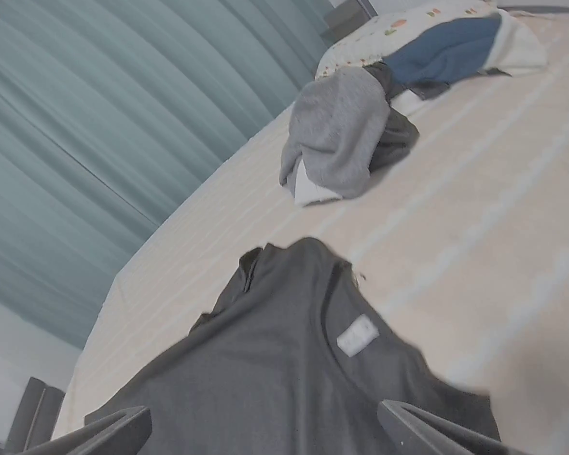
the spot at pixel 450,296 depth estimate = 16.8 cm
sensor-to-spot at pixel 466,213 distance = 20.9 cm
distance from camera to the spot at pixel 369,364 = 16.3 cm
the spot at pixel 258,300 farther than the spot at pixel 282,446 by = 12.7 cm
